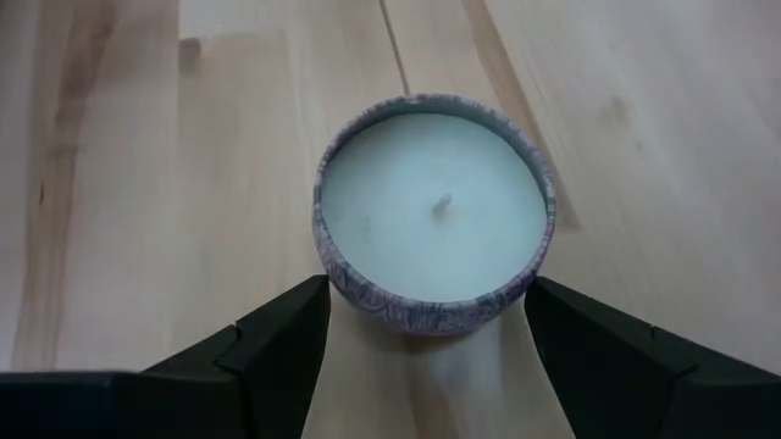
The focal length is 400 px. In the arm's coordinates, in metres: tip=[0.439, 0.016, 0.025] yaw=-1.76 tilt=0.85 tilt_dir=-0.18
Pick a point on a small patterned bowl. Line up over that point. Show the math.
Small patterned bowl: at (421, 317)
Going straight down, the gripper lands at: (430, 292)
Offset right in the picture ≈ -0.004 m
Offset up in the picture ≈ -0.012 m
Picture right, in the arm's axes = (cos(yaw), sin(yaw)) = (cos(-1.76), sin(-1.76)) = (-0.188, -0.982)
Picture up, in the arm's axes = (-sin(yaw), cos(yaw)) = (0.982, -0.188)
Move = offset right × picture right + offset up × picture up = -0.004 × (-0.188, -0.982) + (-0.012) × (0.982, -0.188) = (-0.011, 0.006) m
Target = tip + move = (0.439, 0.016) + (-0.011, 0.006) = (0.428, 0.022) m
Length of the move = √((-0.011)² + 0.006²) = 0.013 m
Lined up before the move (within 0.02 m)? 0.013 < 0.02, so yes
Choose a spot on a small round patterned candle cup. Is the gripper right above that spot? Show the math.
Small round patterned candle cup: at (435, 211)
Going straight down, the gripper lands at: (430, 292)
Offset right in the picture ≈ 0.001 m
Offset up in the picture ≈ 0.013 m
Picture right, in the arm's axes = (cos(yaw), sin(yaw)) = (cos(-1.76), sin(-1.76)) = (-0.188, -0.982)
Picture up, in the arm's axes = (-sin(yaw), cos(yaw)) = (0.982, -0.188)
Move = offset right × picture right + offset up × picture up = 0.001 × (-0.188, -0.982) + 0.013 × (0.982, -0.188) = (0.013, -0.003) m
Target = tip + move = (0.439, 0.016) + (0.013, -0.003) = (0.452, 0.013) m
Length of the move = √(0.013² + (-0.003)²) = 0.013 m
Lined up (within 0.02 m)? 0.013 < 0.02, so yes
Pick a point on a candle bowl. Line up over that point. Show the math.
Candle bowl: at (446, 316)
Going straight down, the gripper lands at: (430, 292)
Offset right in the picture ≈ 0.001 m
Offset up in the picture ≈ -0.012 m
Picture right, in the arm's axes = (cos(yaw), sin(yaw)) = (cos(-1.76), sin(-1.76)) = (-0.188, -0.982)
Picture up, in the arm's axes = (-sin(yaw), cos(yaw)) = (0.982, -0.188)
Move = offset right × picture right + offset up × picture up = 0.001 × (-0.188, -0.982) + (-0.012) × (0.982, -0.188) = (-0.012, 0.001) m
Target = tip + move = (0.439, 0.016) + (-0.012, 0.001) = (0.427, 0.017) m
Length of the move = √((-0.012)² + 0.001²) = 0.012 m
Lined up before the move (within 0.02 m)? 0.012 < 0.02, so yes
